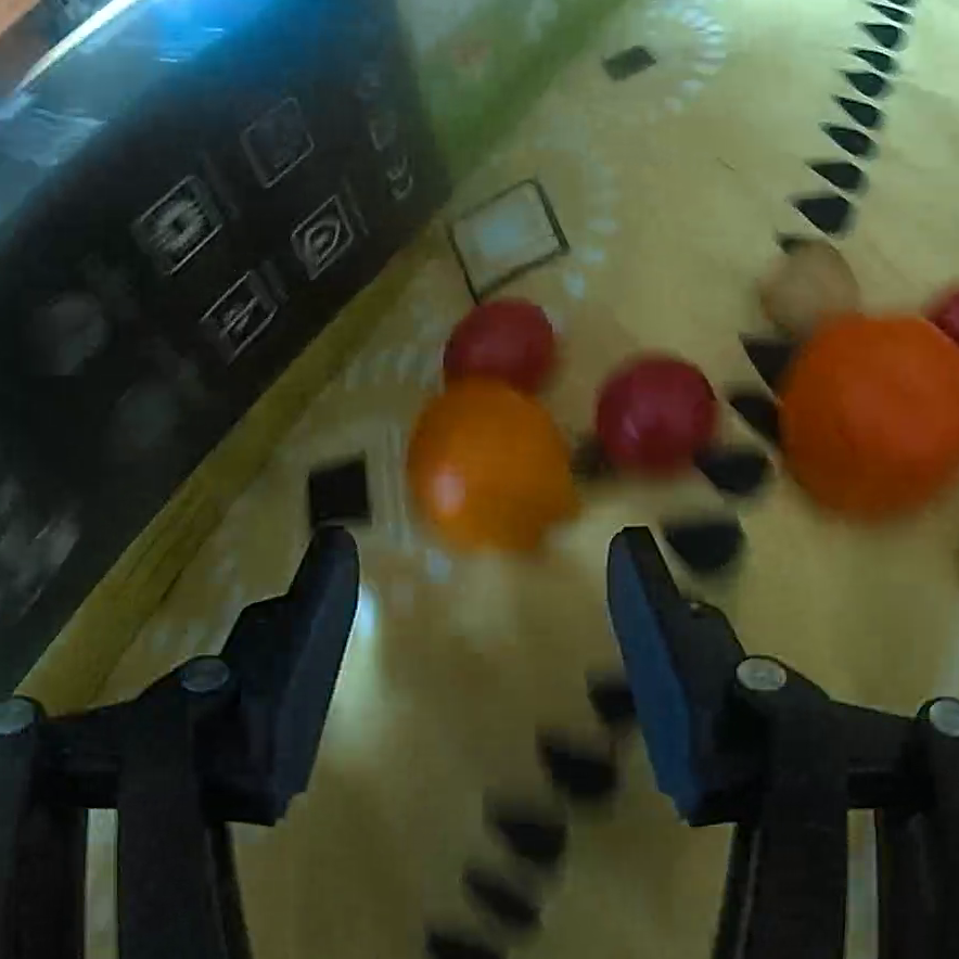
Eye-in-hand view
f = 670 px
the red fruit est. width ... 2.6 centimeters
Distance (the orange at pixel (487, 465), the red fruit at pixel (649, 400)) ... 3.6 centimeters
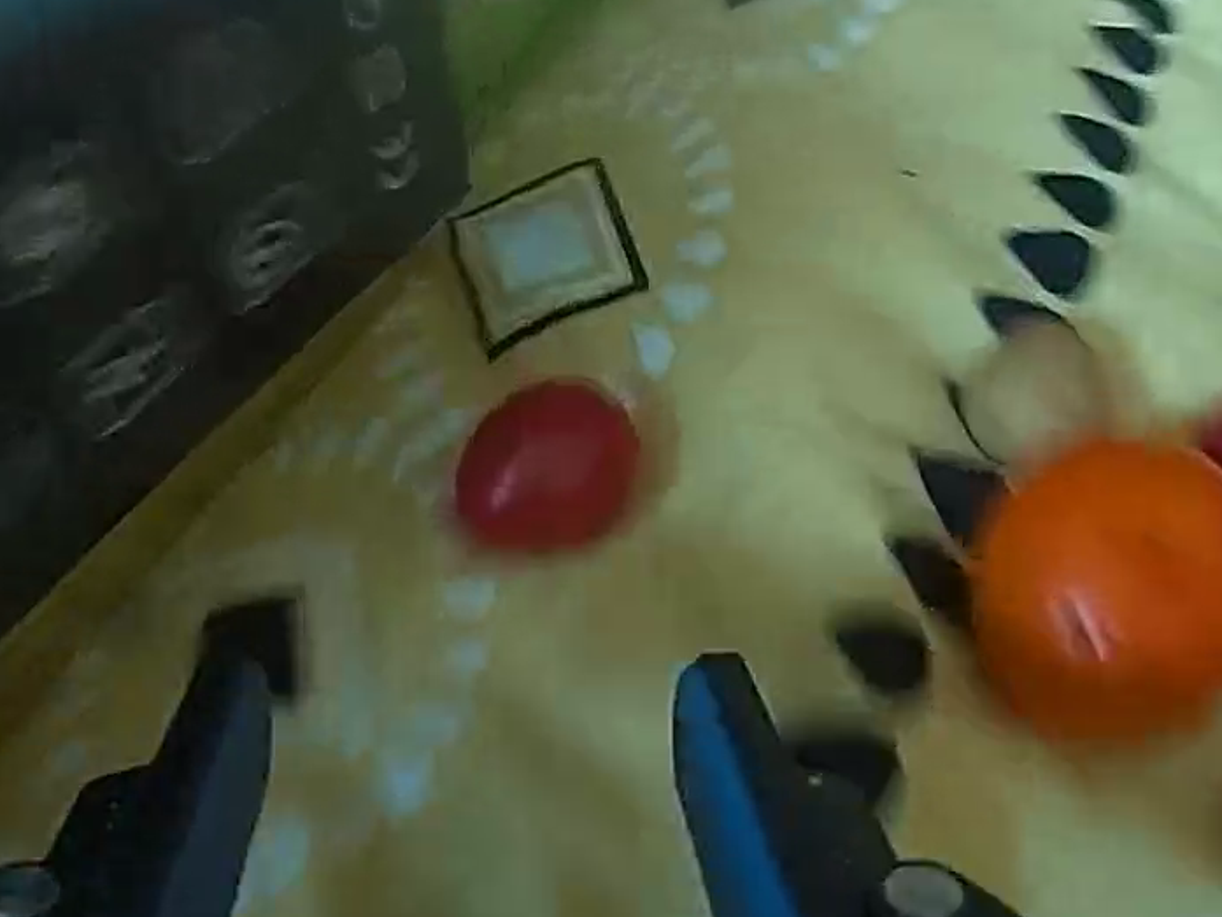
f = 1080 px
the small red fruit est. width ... 3.0 centimeters
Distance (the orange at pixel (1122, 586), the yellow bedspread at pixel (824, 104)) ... 12.1 centimeters
